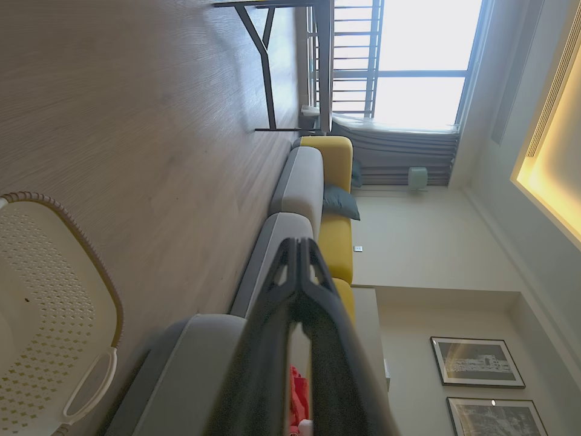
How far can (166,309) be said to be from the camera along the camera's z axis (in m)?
0.901

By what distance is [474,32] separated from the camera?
119.99 inches

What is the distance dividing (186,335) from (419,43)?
3771 mm

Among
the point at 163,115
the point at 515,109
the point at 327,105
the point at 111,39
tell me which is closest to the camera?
the point at 111,39

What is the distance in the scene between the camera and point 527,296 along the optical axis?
2441 millimetres

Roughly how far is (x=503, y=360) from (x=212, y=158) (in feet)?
9.044

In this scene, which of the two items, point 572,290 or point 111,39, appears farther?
point 572,290

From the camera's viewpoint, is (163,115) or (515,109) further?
(515,109)

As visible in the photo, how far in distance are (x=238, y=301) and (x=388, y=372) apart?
1628mm

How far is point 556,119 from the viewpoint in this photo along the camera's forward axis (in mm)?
2354

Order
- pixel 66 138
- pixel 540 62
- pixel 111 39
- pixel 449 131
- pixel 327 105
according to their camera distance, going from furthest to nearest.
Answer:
1. pixel 449 131
2. pixel 540 62
3. pixel 327 105
4. pixel 111 39
5. pixel 66 138

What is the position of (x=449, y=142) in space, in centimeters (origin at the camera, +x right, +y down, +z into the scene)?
(199.6, -96.1, 358.9)

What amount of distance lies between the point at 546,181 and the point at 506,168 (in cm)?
54.7

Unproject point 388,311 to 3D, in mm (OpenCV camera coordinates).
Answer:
(925, 884, 2779)

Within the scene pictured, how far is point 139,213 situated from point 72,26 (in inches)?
16.30

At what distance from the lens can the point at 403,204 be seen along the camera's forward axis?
3.619 metres

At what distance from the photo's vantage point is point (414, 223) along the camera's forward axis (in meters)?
3.321

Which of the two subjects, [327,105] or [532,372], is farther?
[532,372]

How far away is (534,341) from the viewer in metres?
2.296

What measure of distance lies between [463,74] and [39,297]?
13.621 feet

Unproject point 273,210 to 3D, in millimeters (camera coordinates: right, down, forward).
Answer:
(-120, -56, 2086)

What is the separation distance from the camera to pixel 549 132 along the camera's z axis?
2438 mm

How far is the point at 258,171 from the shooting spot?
5.964 feet
